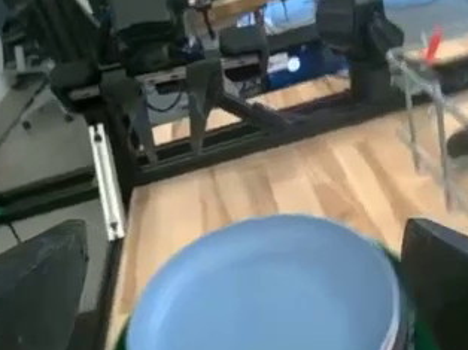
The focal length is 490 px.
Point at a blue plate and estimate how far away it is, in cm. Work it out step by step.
Location: (263, 331)
Edges: (131, 322), (397, 322)
Size in pixels = 397 - 131 = 266 px
True size ≈ 19.1 cm
Depth = focal length · true size / size in pixels = 490 · 19.1 / 266 = 35.2 cm
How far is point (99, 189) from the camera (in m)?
0.676
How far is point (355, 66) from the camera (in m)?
0.644
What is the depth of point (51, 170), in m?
2.892
